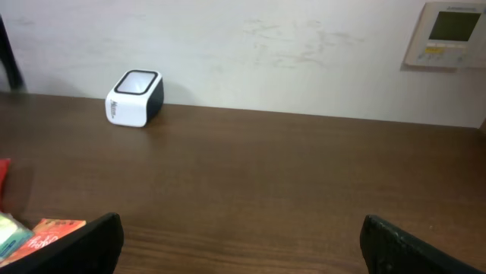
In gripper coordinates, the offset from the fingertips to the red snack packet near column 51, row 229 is twenty centimetres left, twelve centimetres down and twelve centimetres forward.
